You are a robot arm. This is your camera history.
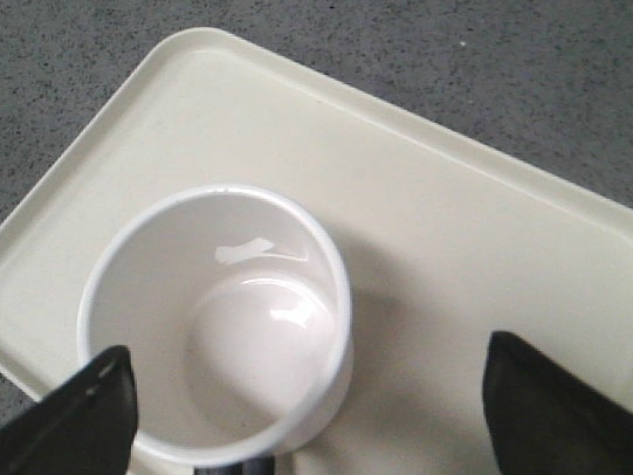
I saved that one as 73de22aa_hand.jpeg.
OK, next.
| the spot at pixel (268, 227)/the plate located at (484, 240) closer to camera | the spot at pixel (268, 227) |
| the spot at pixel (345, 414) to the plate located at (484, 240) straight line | 10.6 cm |
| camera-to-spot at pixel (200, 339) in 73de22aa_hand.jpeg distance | 27.8 cm |
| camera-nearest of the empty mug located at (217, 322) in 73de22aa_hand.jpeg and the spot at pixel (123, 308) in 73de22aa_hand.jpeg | the spot at pixel (123, 308) in 73de22aa_hand.jpeg |
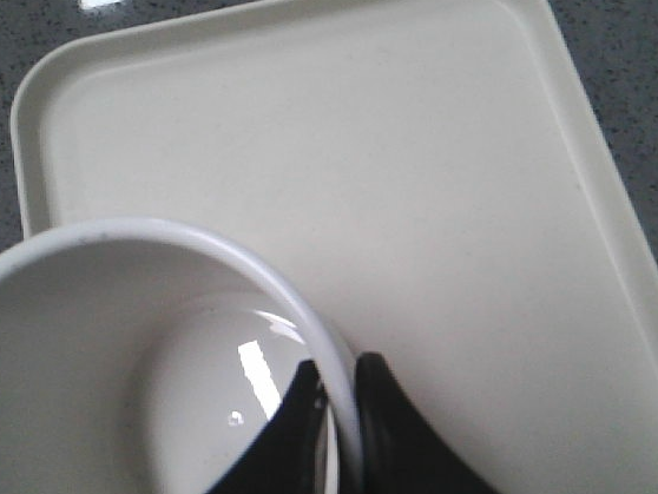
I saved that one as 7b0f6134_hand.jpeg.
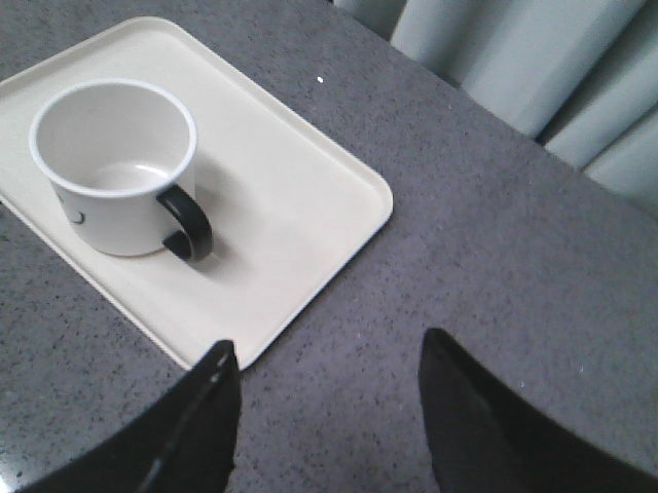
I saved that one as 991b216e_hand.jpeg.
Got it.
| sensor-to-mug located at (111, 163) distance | 38.1 cm |
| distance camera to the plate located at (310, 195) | 41.5 cm |
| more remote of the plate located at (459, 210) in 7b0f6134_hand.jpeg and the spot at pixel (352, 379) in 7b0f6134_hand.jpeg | the plate located at (459, 210) in 7b0f6134_hand.jpeg |
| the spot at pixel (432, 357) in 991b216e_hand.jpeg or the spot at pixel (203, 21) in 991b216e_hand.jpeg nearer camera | the spot at pixel (432, 357) in 991b216e_hand.jpeg |
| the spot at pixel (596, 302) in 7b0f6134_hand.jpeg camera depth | 21.5 cm |
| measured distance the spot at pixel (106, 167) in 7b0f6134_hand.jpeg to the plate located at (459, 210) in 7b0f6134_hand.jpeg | 13.9 cm |
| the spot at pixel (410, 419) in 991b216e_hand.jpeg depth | 33.8 cm |
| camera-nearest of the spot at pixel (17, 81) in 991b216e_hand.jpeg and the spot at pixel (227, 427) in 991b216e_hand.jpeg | the spot at pixel (227, 427) in 991b216e_hand.jpeg |
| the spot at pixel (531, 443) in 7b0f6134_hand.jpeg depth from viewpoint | 20.3 cm |
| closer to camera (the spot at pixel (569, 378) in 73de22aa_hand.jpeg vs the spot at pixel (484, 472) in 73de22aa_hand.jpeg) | the spot at pixel (569, 378) in 73de22aa_hand.jpeg |
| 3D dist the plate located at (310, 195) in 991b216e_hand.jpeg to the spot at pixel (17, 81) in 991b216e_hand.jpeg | 25.0 cm |
